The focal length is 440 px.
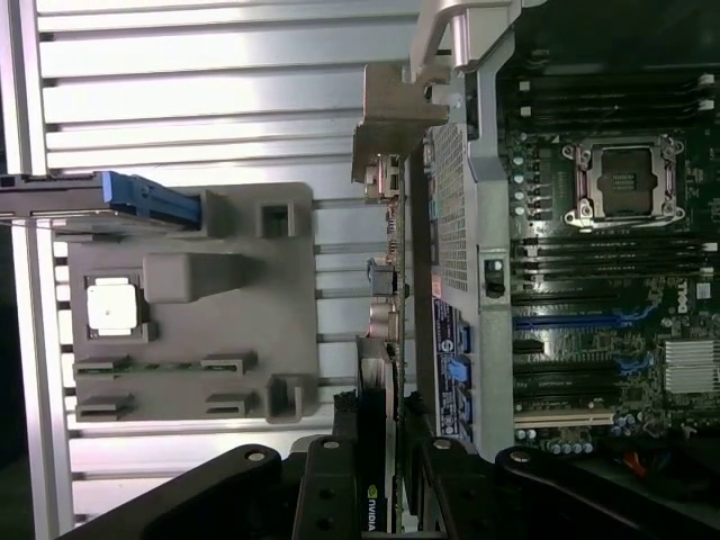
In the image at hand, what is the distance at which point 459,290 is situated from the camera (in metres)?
0.271

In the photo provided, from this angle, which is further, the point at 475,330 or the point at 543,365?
the point at 543,365

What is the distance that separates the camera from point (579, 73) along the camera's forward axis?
14.27 inches

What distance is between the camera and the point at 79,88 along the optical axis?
392 mm

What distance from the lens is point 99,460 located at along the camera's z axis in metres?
0.404

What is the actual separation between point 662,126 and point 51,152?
0.532 metres

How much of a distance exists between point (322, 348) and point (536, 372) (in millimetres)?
186

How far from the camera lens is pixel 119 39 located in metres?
0.390

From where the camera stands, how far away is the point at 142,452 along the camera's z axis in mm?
402

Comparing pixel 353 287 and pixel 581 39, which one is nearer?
pixel 581 39

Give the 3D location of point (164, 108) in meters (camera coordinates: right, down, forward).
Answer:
(-0.173, -0.149, 0.392)

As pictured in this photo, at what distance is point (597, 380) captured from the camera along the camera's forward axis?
0.376m

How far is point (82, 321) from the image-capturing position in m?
0.388

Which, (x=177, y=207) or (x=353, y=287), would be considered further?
(x=353, y=287)

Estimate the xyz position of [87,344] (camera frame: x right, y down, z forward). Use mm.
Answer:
(-239, 61, 385)

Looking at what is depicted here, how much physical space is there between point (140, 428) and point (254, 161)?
0.866 feet

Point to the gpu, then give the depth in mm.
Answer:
(389, 338), 149 mm

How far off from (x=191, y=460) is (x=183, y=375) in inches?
3.58
